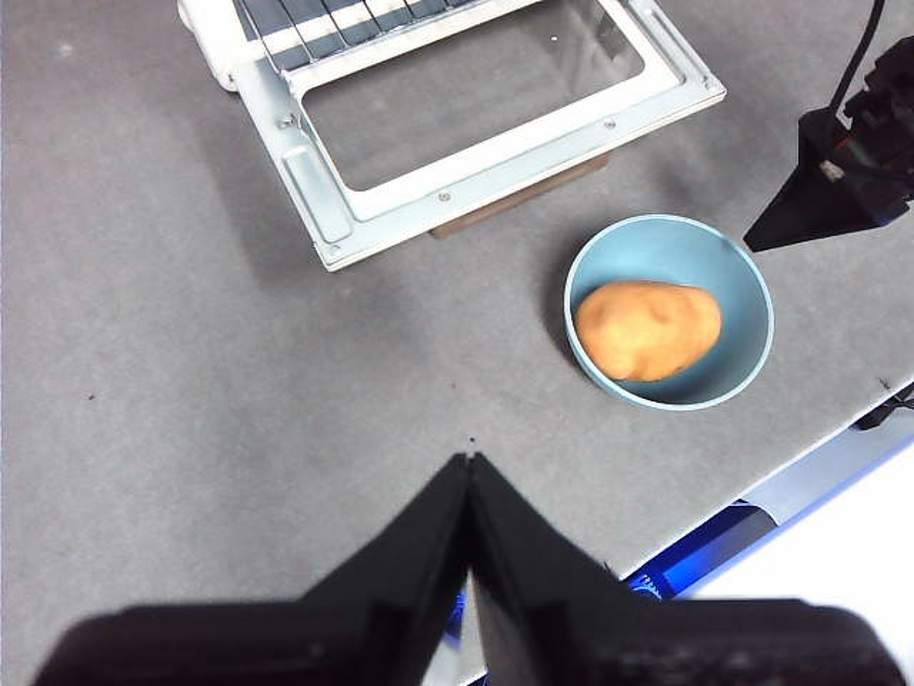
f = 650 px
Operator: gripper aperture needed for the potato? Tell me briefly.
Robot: 2.2 in wide.
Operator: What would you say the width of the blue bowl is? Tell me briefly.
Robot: Something like 4.7 in.
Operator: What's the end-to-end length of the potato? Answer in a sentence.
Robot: I'd say 3.3 in.
